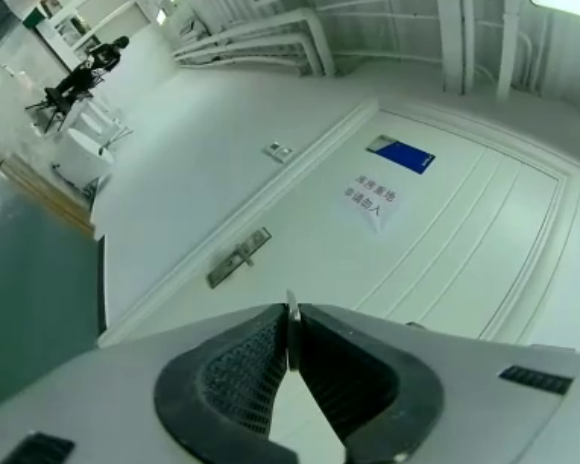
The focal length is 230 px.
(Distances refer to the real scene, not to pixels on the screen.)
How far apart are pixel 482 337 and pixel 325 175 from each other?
2.695ft

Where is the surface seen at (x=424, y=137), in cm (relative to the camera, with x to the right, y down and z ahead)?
(59.9, -40.2, 86.5)

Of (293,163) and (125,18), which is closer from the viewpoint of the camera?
(293,163)

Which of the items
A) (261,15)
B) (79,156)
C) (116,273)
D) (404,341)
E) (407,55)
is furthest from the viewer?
(79,156)

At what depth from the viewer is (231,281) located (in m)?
0.923

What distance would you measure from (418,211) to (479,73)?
894 millimetres

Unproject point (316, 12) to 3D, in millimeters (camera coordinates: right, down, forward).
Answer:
(172, -1362, 1032)

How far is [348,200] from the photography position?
2.881 feet

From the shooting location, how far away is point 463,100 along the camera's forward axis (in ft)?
2.793

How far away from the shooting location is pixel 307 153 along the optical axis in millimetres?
1068

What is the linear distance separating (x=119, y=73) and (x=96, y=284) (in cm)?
455.3

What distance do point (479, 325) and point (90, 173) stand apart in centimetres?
341.8

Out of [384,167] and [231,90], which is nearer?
[384,167]

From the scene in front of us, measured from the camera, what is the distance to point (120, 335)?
1008 mm

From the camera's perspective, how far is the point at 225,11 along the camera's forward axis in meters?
1.988

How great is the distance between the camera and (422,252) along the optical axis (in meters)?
0.675

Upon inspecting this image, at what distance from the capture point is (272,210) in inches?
39.96

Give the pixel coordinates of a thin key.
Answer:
[293,316]
